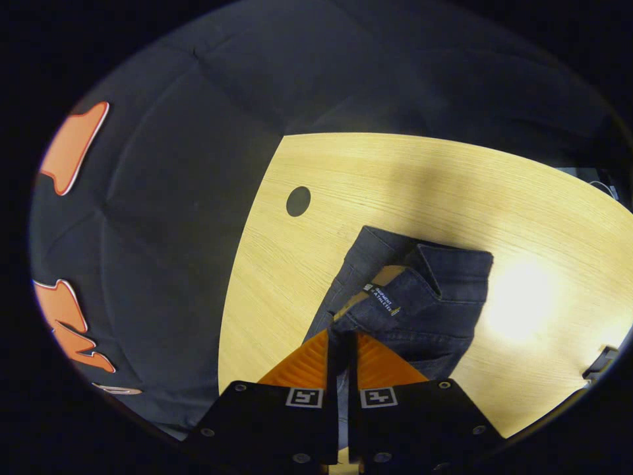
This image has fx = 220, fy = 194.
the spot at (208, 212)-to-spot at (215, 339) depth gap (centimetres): 10
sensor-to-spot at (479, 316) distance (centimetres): 15
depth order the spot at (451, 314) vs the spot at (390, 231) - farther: spot at (390, 231)
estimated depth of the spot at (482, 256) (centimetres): 16
